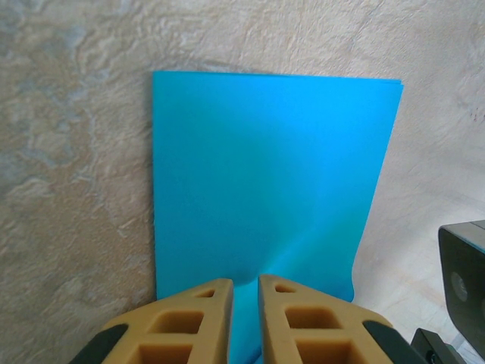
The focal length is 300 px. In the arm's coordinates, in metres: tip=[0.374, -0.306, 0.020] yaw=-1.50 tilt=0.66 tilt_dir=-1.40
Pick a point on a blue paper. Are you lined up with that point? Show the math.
Blue paper: pixel (268, 161)
Spot straight below the gripper: (240, 286)
Gap right in the picture ~ 0.008 m
Gap up in the picture ~ 0.042 m
Picture right, in the arm's axes = (cos(yaw), sin(yaw)) = (cos(-1.50), sin(-1.50)) = (0.071, -0.997)
Picture up, in the arm's axes = (-sin(yaw), cos(yaw)) = (0.997, 0.071)
Move = gap right * picture right + gap up * picture up = 0.008 * (0.071, -0.997) + 0.042 * (0.997, 0.071) = (0.042, -0.005) m
Goal = tip + move = (0.374, -0.306) + (0.042, -0.005) = (0.416, -0.311) m
Length of the move = sqrt(0.042**2 + (-0.005)**2) = 0.042 m
Lined up (within 0.02 m)? 0.042 >= 0.02, so no
